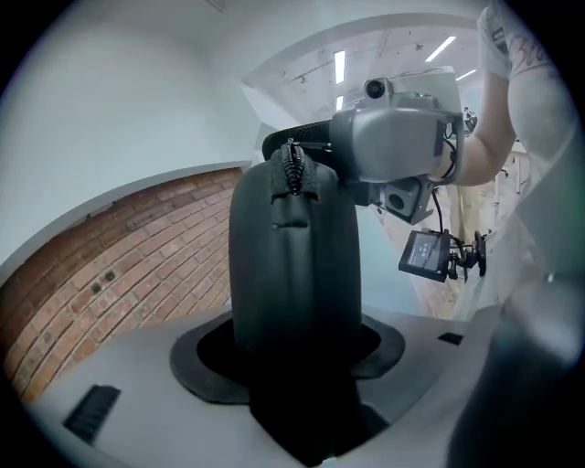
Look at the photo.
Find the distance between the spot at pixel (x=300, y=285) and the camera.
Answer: ~4.7 cm.
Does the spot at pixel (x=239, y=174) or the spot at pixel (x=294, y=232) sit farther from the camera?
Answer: The spot at pixel (x=239, y=174).
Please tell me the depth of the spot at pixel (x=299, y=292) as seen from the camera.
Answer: ~4.7 cm.
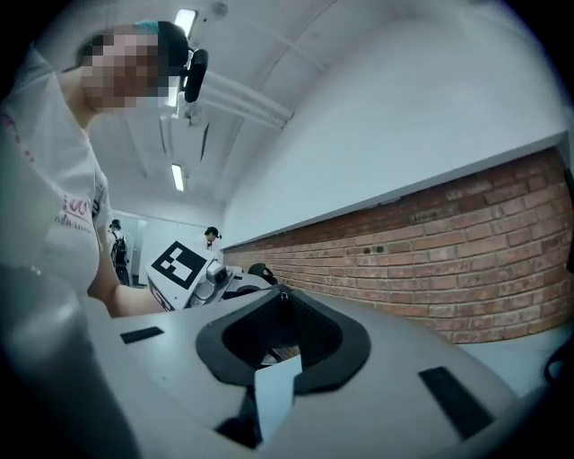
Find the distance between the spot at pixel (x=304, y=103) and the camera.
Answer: ~134.3 cm.
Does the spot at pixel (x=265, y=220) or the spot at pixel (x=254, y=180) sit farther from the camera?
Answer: The spot at pixel (x=254, y=180).
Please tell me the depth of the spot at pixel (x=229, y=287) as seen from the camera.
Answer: ~17.3 cm.
